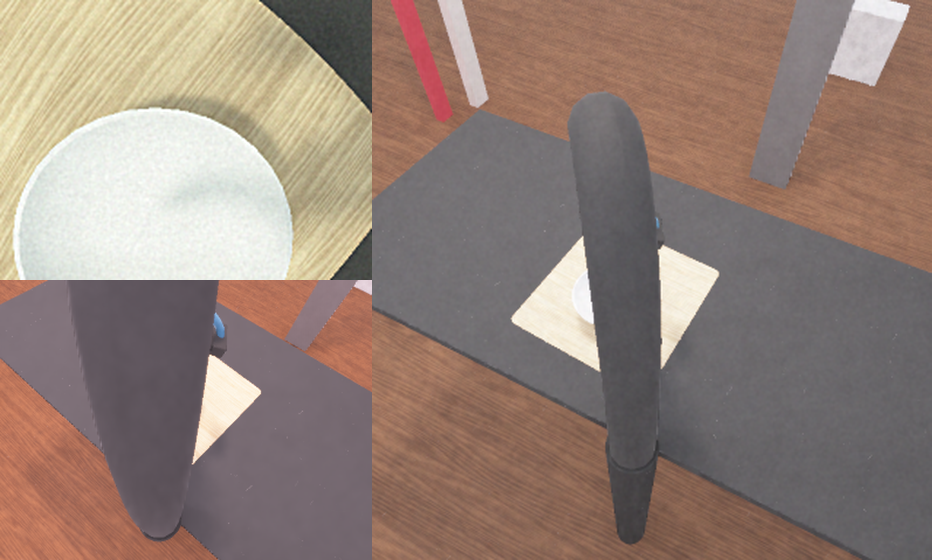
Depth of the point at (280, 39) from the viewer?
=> Approx. 20.6 cm.
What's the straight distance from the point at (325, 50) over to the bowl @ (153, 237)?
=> Approx. 16.5 cm.
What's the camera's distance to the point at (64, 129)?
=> Approx. 19.5 cm.
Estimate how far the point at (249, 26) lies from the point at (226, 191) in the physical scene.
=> Approx. 10.2 cm.
